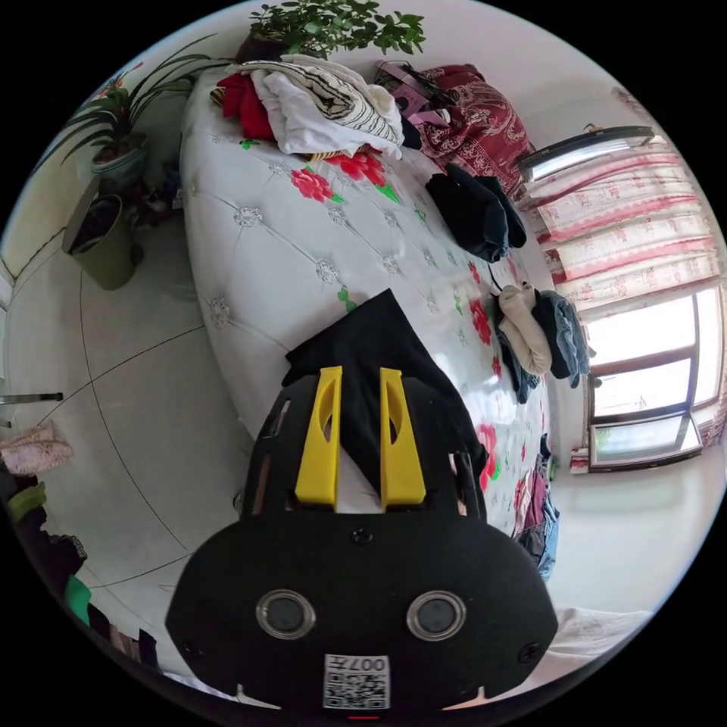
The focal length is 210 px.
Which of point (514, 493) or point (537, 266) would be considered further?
point (537, 266)

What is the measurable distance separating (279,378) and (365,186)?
0.38 meters

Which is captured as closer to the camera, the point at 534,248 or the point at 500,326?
the point at 500,326

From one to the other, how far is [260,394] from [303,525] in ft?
0.52

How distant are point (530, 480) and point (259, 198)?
1265mm

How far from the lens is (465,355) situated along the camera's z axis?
0.42 metres

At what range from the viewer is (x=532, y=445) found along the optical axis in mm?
825

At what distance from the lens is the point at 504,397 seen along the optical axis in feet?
1.85

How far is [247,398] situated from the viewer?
0.19 metres

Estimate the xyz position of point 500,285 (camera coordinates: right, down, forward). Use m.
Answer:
(0.561, -0.347, 0.753)

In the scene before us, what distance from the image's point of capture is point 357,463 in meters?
0.22

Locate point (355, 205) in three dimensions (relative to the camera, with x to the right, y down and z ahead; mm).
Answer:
(-17, -263, 286)

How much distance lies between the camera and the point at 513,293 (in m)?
0.52

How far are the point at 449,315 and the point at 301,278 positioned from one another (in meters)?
0.31

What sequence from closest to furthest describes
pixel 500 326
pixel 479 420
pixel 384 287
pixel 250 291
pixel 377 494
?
pixel 250 291 → pixel 377 494 → pixel 384 287 → pixel 479 420 → pixel 500 326

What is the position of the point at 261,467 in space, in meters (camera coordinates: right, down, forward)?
(-0.038, 0.035, 0.067)

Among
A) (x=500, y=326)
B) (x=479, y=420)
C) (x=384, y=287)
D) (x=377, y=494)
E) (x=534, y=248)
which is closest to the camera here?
(x=377, y=494)

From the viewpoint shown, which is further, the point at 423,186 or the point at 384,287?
the point at 423,186

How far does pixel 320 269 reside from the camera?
0.23m

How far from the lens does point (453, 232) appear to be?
0.51m

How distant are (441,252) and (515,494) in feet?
2.81

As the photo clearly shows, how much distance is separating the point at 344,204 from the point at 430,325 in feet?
0.80

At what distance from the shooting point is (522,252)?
1.25 m
